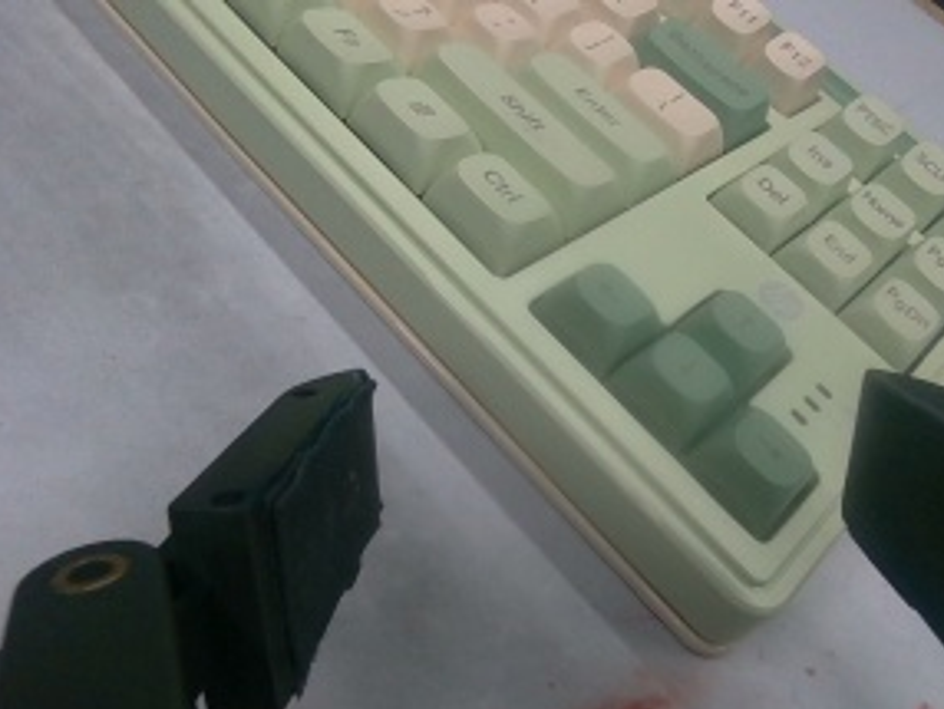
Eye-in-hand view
Question: open gripper how much for the Ctrl key at pixel (486, 202)? No need to be exact.
Answer: 1in, roughly.

